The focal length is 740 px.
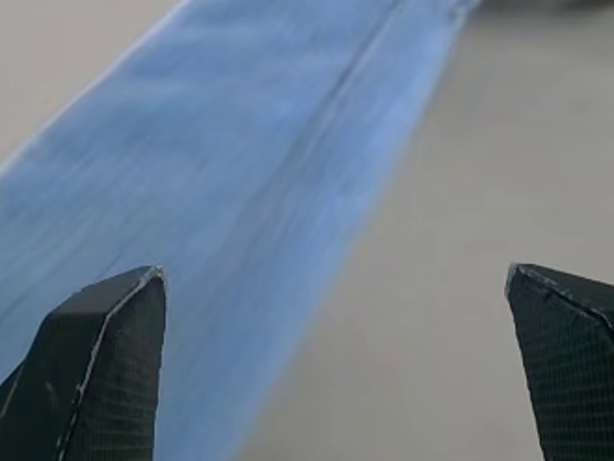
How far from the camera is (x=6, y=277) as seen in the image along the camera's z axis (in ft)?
0.610

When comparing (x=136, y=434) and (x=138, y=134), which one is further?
(x=138, y=134)

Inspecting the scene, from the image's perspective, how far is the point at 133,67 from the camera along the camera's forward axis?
0.853 feet

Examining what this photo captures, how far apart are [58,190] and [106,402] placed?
0.494 ft

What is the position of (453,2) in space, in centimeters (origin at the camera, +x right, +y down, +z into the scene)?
(5.3, -8.3, 26.9)

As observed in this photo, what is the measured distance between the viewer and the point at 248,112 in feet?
0.764

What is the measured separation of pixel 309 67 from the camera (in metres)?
0.249

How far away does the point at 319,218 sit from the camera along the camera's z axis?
196 mm

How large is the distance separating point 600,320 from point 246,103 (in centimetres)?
17.3

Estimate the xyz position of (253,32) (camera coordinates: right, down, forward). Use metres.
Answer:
(-0.020, -0.072, 0.267)

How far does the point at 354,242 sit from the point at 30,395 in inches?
5.13

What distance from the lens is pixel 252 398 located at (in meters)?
0.158

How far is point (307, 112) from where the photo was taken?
0.231 metres

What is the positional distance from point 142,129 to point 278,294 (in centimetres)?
8.4

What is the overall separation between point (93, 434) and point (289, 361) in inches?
3.90

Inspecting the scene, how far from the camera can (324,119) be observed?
228mm

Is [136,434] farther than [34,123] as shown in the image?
No

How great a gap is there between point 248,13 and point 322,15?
29mm

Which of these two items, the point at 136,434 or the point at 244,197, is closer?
the point at 136,434

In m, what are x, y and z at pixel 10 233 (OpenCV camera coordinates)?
(-0.082, 0.001, 0.199)

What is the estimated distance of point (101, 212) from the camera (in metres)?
0.202
